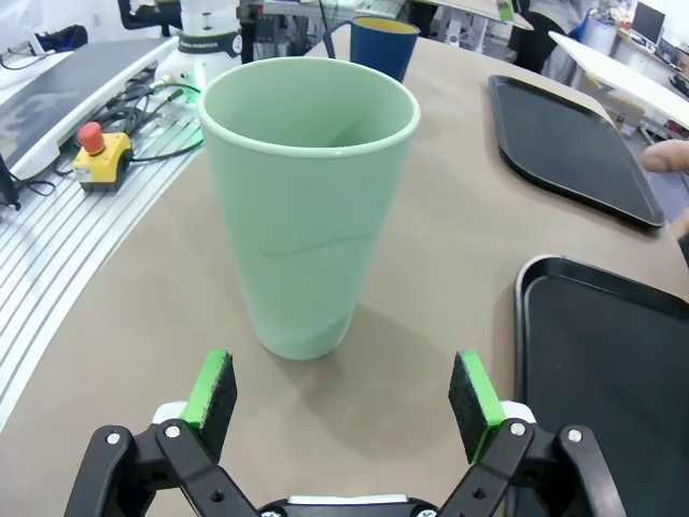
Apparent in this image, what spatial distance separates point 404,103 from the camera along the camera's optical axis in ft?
0.507

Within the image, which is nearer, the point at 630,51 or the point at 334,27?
the point at 334,27

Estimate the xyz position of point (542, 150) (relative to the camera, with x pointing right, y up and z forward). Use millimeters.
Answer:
(262, 157, 461)

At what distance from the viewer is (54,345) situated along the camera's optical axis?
22.5cm

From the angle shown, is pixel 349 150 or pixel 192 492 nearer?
pixel 192 492

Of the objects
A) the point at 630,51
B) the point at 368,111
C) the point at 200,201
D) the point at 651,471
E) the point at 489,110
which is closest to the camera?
the point at 368,111

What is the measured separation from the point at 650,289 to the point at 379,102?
331 mm

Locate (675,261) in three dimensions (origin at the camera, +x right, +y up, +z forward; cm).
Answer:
(41.1, 0.8, 36.2)

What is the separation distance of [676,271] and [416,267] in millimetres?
346

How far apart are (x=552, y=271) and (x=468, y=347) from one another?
11.9 cm

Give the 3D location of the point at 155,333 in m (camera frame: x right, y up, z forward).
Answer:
(-0.131, -0.045, 0.245)

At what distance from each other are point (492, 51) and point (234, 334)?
12.533 feet

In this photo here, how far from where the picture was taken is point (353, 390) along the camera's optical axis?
23.6 centimetres

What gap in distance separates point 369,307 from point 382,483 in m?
0.123

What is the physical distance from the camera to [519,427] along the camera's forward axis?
90mm

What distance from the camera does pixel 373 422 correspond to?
0.223m

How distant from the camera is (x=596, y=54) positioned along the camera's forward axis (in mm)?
1164

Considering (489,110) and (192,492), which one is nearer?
(192,492)

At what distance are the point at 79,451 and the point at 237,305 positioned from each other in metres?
0.151

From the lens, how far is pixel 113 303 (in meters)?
0.255

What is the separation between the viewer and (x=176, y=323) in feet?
0.826

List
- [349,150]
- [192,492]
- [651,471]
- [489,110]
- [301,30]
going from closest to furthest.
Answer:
[192,492]
[349,150]
[651,471]
[489,110]
[301,30]

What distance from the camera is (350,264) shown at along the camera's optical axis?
0.175 metres
